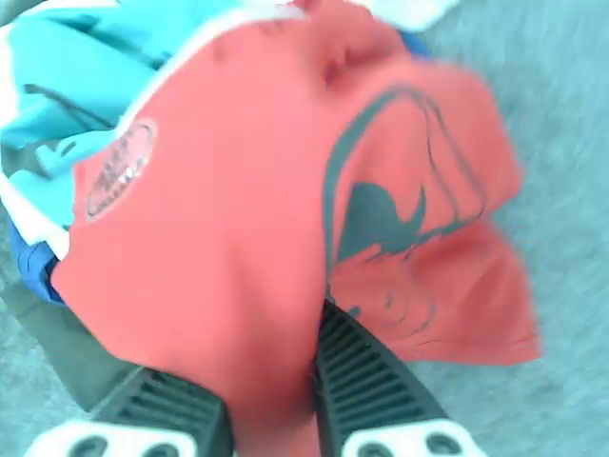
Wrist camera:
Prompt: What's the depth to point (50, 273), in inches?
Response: 8.9 inches

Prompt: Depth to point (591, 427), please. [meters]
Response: 0.308 meters

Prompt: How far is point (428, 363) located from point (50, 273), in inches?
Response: 9.3 inches

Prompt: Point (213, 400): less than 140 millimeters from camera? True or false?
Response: true

